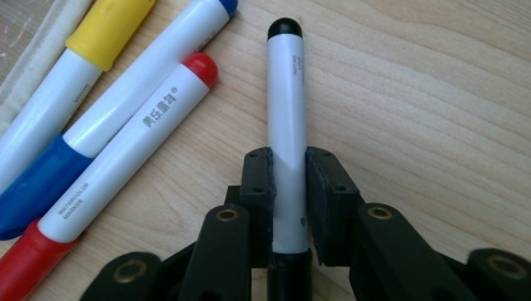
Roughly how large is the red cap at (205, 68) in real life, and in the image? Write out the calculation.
Physical size ≈ 1.4 cm
Endpoints: (190, 55), (216, 78)
Apparent size = sqrt((216 - 190)^2 + (78 - 55)^2) = 35 px
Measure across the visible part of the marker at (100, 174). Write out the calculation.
Physical size ≈ 1.4 cm
Endpoints: (90, 165), (118, 191)
Apparent size = sqrt((118 - 90)^2 + (191 - 165)^2) = 38 px
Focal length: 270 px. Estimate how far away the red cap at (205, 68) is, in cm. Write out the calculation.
Distance = focal length * physical size / apparent size = 270 * 1.4 / 35 = 10.8 cm
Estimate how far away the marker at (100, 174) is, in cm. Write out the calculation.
Distance = focal length * physical size / apparent size = 270 * 1.4 / 38 = 9.9 cm
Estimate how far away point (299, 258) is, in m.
0.082
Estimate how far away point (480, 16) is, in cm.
11.6
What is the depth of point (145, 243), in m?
0.112
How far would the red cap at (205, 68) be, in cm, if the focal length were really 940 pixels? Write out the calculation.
Distance = focal length * physical size / apparent size = 940 * 1.4 / 35 = 37.6 cm
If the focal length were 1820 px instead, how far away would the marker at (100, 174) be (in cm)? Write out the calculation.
Distance = focal length * physical size / apparent size = 1820 * 1.4 / 38 = 67.1 cm
